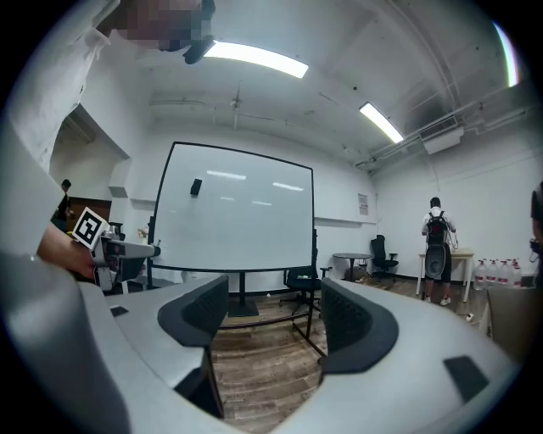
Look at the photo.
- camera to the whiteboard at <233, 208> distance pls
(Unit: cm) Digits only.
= 87.5
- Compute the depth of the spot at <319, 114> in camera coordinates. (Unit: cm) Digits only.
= 207.9
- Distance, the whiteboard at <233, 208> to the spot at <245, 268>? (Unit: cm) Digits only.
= 43.0
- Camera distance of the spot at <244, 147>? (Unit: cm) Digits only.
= 226.6
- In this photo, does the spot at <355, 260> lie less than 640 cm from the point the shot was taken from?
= Yes
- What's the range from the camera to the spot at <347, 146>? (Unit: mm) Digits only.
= 2553
